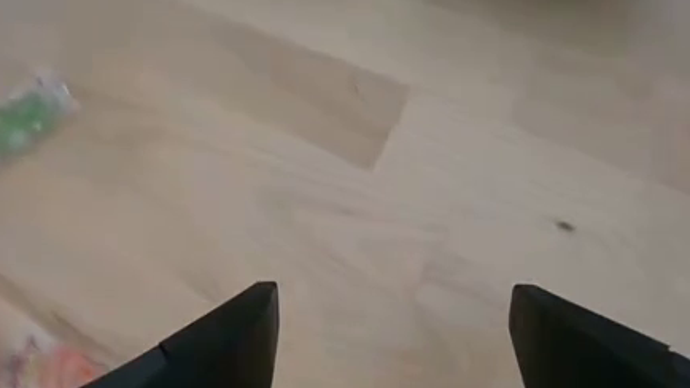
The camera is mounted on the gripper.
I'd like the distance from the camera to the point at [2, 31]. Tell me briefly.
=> The depth is 33.7 centimeters.
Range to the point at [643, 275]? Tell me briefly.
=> 21.0 centimeters, roughly.
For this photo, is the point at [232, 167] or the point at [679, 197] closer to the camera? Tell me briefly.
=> It looks like the point at [679, 197] is nearer.
